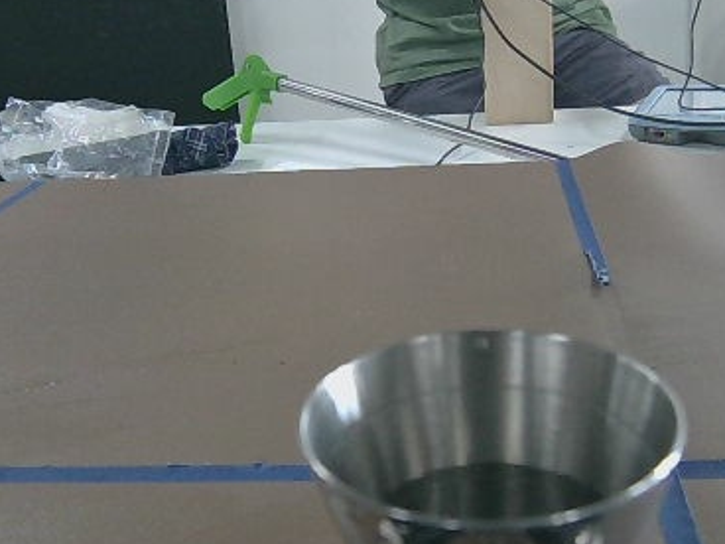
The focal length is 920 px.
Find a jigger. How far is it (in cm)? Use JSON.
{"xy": [493, 466], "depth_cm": 13.7}
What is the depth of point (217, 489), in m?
0.31
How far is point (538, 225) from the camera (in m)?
0.54
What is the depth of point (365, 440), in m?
0.13
